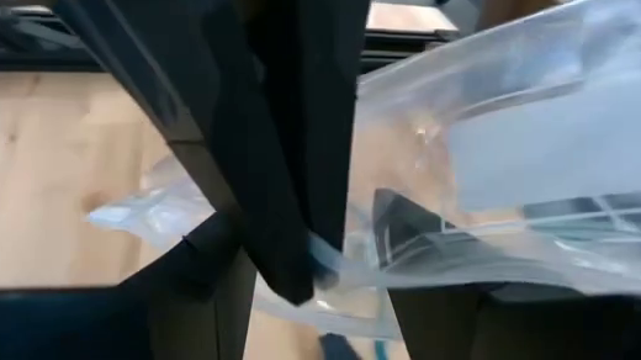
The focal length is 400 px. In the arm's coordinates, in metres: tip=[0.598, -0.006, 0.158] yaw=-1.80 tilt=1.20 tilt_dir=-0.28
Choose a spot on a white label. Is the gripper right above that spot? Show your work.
White label: at (587, 143)
Spot straight below the gripper: below the picture
Gap right in the picture ≈ 0.040 m
Gap up in the picture ≈ -0.014 m (as if seen from straight overhead; perspective puts the point's pixel above the landing spot)
Picture right, in the arm's axes = (cos(yaw), sin(yaw)) = (cos(-1.80), sin(-1.80)) = (-0.227, -0.974)
Picture up, in the arm's axes = (-sin(yaw), cos(yaw)) = (0.974, -0.227)
Move = gap right * picture right + gap up * picture up = 0.040 * (-0.227, -0.974) + (-0.014) * (0.974, -0.227) = (-0.023, -0.036) m
Target = tip + move = (0.598, -0.006) + (-0.023, -0.036) = (0.575, -0.042) m
Length of the move = sqrt((-0.023)^2 + (-0.036)^2) = 0.043 m
Lined up (within 0.02 m)? 0.043 >= 0.02, so no
